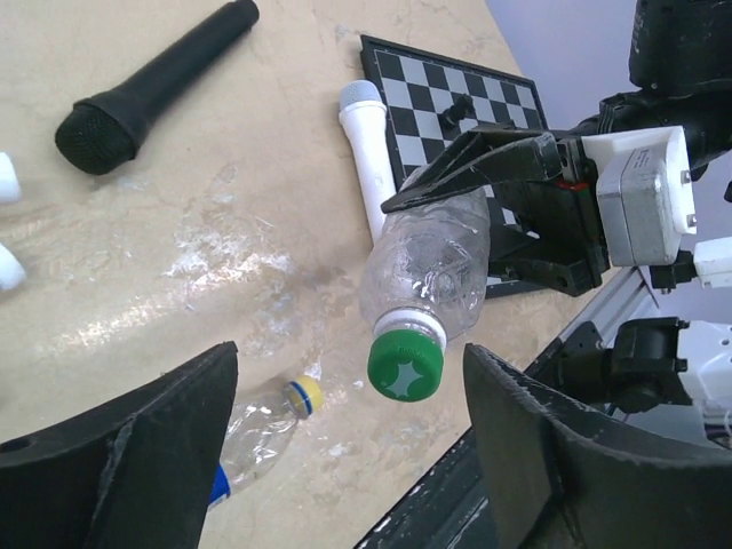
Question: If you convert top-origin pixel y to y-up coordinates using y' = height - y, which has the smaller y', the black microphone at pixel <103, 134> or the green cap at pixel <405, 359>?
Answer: The green cap

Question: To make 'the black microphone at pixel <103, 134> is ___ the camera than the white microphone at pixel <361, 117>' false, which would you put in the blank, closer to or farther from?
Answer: Farther from

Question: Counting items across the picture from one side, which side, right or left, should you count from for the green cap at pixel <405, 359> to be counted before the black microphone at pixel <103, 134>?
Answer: Right

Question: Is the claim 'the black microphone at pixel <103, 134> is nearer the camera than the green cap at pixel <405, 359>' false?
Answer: Yes

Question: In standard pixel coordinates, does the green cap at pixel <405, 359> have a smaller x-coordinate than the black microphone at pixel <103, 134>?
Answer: No

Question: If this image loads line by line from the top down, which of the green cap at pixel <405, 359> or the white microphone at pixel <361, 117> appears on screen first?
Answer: The white microphone

